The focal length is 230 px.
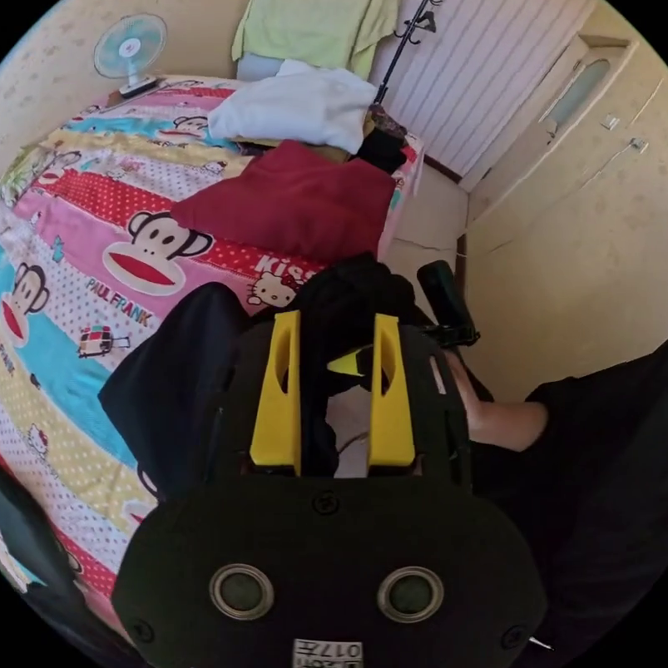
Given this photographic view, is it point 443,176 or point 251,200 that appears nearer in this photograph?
point 251,200

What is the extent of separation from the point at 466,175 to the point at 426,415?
255.0 cm

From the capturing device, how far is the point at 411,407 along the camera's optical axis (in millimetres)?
77

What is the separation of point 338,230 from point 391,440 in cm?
38.0

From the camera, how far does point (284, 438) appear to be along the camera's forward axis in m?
0.07

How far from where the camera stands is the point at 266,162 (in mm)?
366

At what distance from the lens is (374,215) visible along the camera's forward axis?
1.333 feet

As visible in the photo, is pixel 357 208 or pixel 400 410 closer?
pixel 400 410

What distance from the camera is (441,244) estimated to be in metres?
1.41

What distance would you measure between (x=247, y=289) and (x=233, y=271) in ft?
0.14

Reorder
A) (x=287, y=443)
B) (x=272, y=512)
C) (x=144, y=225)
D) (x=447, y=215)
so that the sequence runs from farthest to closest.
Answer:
(x=447, y=215) → (x=144, y=225) → (x=287, y=443) → (x=272, y=512)

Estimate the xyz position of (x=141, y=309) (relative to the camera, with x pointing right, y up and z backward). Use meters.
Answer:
(-0.311, 0.036, -0.304)

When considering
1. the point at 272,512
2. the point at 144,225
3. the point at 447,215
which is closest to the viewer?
the point at 272,512

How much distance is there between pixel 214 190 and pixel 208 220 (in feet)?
0.19

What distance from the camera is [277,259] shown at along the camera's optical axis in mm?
391

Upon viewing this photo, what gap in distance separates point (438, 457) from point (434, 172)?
246.9cm

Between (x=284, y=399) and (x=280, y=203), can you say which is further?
(x=280, y=203)

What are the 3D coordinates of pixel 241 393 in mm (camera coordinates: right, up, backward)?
(-33, -22, -80)

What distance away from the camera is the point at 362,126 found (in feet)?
1.39

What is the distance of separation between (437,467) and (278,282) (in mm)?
363

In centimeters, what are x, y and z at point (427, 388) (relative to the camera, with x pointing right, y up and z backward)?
(3.5, -2.1, -8.2)

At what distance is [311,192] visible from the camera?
36.0cm

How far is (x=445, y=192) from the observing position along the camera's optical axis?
1688mm
